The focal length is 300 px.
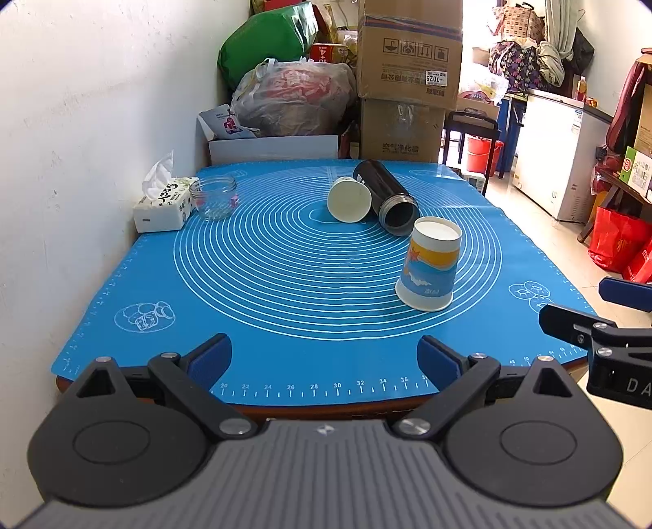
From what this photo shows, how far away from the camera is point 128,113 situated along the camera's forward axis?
386 millimetres

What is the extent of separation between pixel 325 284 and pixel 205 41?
2.591ft

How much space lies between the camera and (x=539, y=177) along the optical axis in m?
1.714

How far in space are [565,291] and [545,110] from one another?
6.633ft

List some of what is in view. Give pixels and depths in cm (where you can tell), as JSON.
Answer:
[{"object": "blue mat", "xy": [285, 285], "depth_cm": 34.6}, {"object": "black flask", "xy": [386, 196], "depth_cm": 42.8}, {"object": "glass jar", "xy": [213, 196]}, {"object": "tissue pack", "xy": [163, 204], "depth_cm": 42.5}]

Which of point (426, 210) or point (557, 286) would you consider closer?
point (557, 286)

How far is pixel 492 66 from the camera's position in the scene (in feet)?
5.884

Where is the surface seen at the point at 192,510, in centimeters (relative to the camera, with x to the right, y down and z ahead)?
(-2.2, 4.0, 3.4)

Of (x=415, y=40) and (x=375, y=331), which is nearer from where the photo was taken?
(x=375, y=331)

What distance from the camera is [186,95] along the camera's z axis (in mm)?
593

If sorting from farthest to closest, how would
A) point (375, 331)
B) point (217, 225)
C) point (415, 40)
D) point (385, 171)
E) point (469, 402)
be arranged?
point (415, 40) → point (385, 171) → point (217, 225) → point (375, 331) → point (469, 402)

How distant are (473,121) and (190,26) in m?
0.841

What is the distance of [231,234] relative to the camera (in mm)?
441

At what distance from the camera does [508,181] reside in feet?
6.965

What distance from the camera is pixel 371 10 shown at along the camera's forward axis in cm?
52.0

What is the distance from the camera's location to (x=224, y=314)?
0.305 meters

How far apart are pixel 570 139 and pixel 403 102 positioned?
1.484 metres

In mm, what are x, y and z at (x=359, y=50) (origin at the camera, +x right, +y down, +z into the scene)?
(79, -534, 612)
